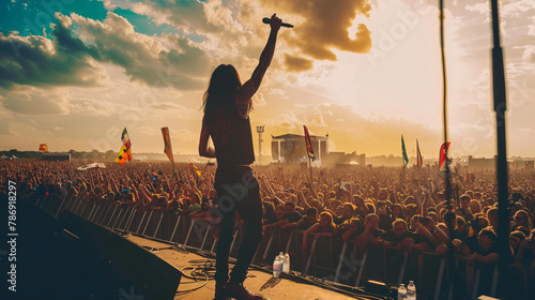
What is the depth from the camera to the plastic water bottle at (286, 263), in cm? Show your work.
Edges: (287, 252), (285, 273)
True span across the line of sight ≈ 33.8 cm
Span in the image = sqrt((287 - 285)^2 + (273 - 252)^2) = 21 px
Focal length ≈ 330 px
Distance = focal length * true span / span in the image = 330 * 33.8 / 21 = 531.1 cm
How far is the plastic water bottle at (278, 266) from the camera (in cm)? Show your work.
Edges: (278, 255), (277, 278)
True span across the line of sight ≈ 30.4 cm
Span in the image = sqrt((278 - 277)^2 + (278 - 255)^2) = 23 px
Distance = focal length * true span / span in the image = 330 * 30.4 / 23 = 436.2 cm
